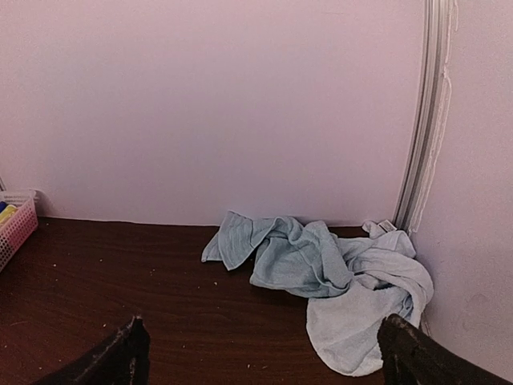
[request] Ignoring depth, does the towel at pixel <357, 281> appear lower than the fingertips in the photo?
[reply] Nope.
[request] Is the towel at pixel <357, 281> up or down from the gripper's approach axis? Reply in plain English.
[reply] To aim directly at the towel at pixel <357, 281>, the end effector must shift, in its own frame, down.
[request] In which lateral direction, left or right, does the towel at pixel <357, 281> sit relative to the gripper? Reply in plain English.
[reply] Relative to the gripper, the towel at pixel <357, 281> is on the right.
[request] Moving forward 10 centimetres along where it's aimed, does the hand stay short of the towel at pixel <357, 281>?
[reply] Yep.
